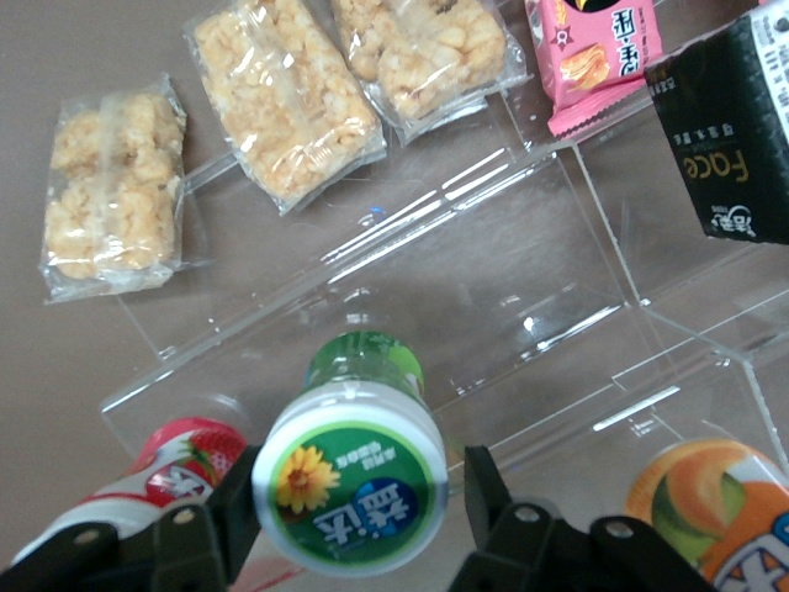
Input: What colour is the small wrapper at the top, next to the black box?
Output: Pink.
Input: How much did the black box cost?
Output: I can't tell its price.
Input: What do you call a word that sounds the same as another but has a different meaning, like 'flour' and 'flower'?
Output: It is called a homophone.
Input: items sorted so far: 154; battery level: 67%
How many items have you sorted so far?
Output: I have sorted 154 items so far.
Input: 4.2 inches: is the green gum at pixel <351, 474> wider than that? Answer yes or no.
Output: No.
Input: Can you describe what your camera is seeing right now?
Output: Several packaged snacks, a black box and some colourful containers lie on and around a clear plastic organiser, with two dark gripper fingers at the bottom of the view.
